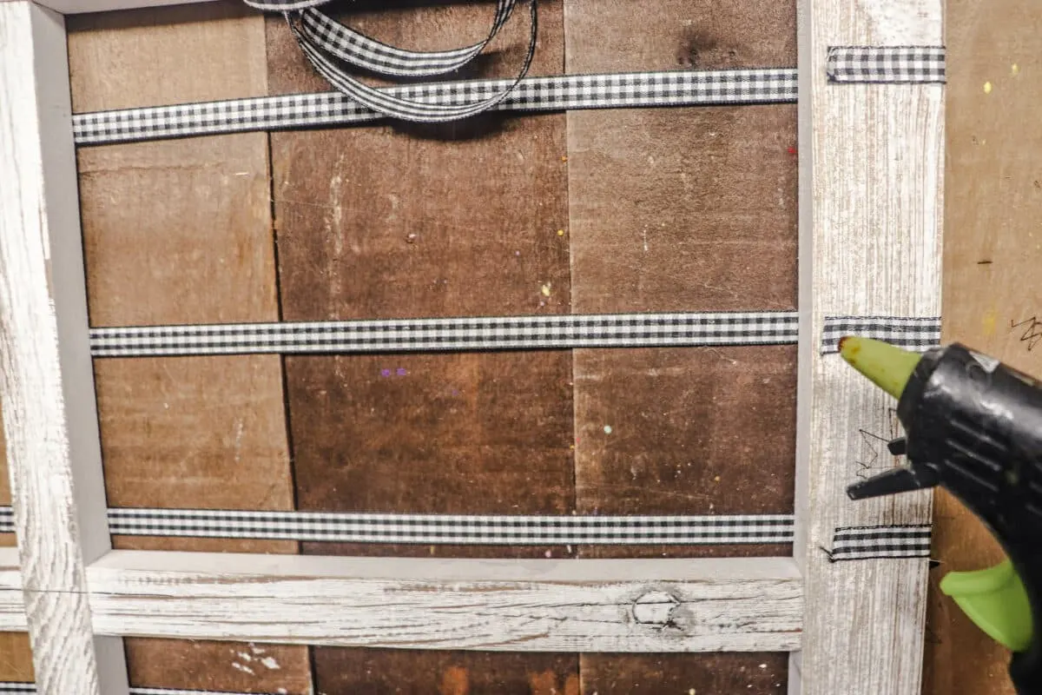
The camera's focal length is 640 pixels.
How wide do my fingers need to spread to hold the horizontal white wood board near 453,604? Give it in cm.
My estimate is 3.5 centimetres.
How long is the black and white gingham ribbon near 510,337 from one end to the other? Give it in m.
That's around 0.352 metres.
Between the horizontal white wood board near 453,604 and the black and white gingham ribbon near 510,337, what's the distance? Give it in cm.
About 11.3 centimetres apart.
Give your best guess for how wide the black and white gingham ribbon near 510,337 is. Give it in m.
Close to 0.013 metres.
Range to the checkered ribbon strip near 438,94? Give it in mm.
Roughly 262 millimetres from the viewpoint.
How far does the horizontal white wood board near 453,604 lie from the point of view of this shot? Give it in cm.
The horizontal white wood board near 453,604 sits about 26.6 centimetres away.
